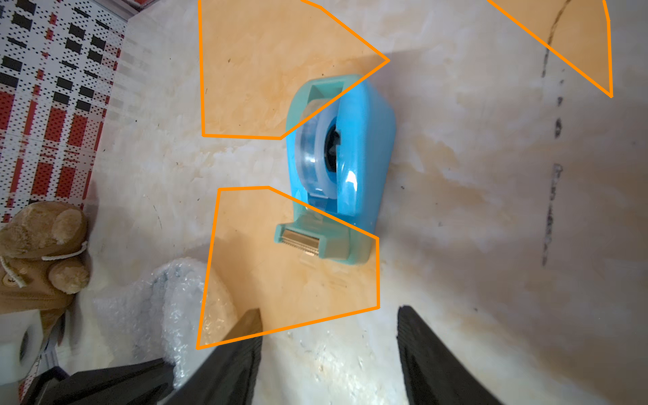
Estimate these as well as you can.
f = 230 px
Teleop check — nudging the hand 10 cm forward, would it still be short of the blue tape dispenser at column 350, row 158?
no
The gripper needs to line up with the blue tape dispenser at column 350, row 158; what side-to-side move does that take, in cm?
1.2 cm to the right
